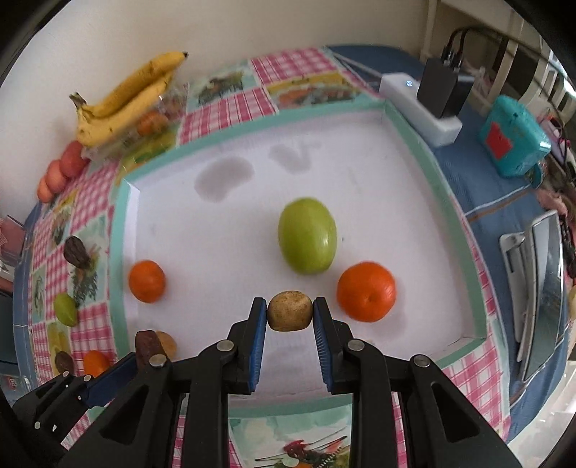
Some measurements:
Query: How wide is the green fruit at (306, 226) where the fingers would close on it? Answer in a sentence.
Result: To grasp the green fruit at (306, 226), the gripper must open about 3.7 centimetres.
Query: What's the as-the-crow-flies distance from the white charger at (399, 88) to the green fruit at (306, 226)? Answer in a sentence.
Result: The direct distance between the white charger at (399, 88) and the green fruit at (306, 226) works out to 22.0 centimetres.
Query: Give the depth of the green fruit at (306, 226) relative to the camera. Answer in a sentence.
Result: In this image, the depth of the green fruit at (306, 226) is roughly 13.1 centimetres.
